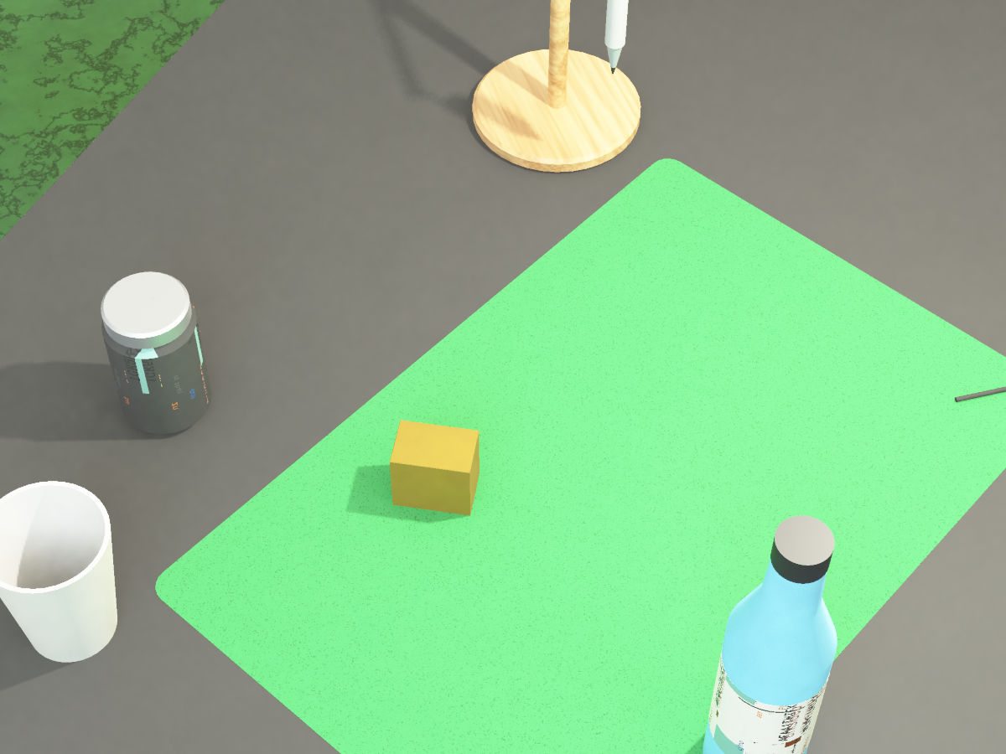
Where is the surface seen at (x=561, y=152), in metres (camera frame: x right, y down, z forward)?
(0.045, -0.172, 1.387)

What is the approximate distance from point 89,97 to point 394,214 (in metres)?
1.401

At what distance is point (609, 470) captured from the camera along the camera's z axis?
121.6 centimetres

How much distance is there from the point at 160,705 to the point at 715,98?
2.180 feet

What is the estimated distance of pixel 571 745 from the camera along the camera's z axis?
108.8 cm

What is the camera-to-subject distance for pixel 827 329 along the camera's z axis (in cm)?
129.5

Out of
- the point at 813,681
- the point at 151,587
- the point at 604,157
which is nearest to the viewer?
the point at 813,681

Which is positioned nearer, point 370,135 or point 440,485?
point 440,485

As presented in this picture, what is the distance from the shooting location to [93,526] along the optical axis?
1099mm

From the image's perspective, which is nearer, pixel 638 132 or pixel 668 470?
pixel 668 470

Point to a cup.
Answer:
[52,555]

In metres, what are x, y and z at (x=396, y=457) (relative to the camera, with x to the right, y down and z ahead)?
(-0.069, 0.051, 1.162)

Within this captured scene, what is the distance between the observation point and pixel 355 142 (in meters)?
1.414

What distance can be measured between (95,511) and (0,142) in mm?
1619

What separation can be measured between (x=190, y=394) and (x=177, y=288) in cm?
7.7

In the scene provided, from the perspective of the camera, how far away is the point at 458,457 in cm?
116.2

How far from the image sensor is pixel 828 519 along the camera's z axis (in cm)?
119.2

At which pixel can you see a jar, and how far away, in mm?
(155, 353), 1164 mm

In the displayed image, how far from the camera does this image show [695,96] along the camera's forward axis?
1.448m
